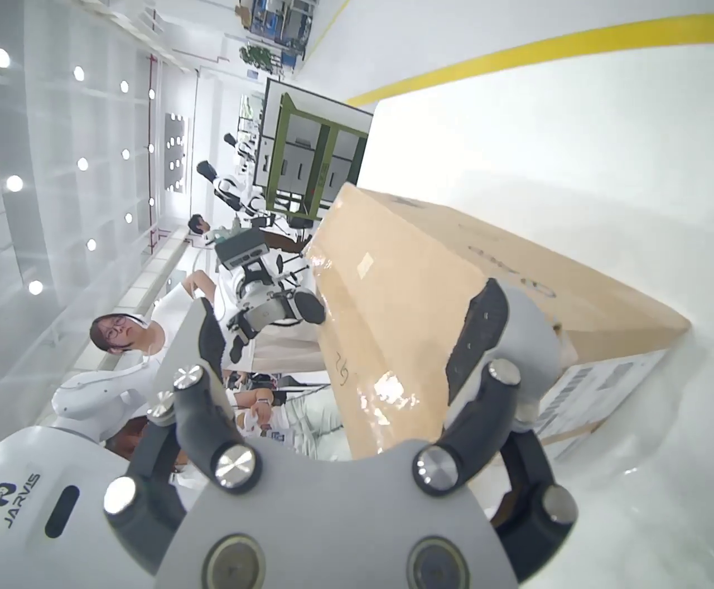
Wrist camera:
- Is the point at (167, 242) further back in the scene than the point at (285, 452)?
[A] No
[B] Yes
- [B] Yes
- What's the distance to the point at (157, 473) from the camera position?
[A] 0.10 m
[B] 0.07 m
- [B] 0.07 m
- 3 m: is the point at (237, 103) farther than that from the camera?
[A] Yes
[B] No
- [A] Yes
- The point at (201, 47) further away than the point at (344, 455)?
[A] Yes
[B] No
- [A] Yes
